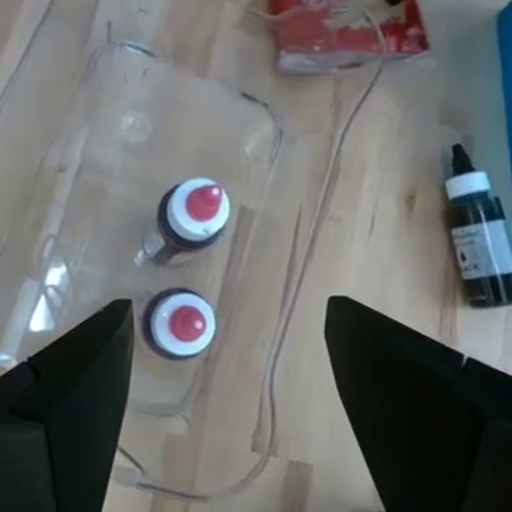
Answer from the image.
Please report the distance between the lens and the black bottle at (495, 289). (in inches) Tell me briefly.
The black bottle at (495, 289) appears at a camera distance of 12.8 inches.
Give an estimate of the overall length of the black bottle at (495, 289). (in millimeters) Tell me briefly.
Measured along its longest side, the black bottle at (495, 289) is about 119 millimeters.
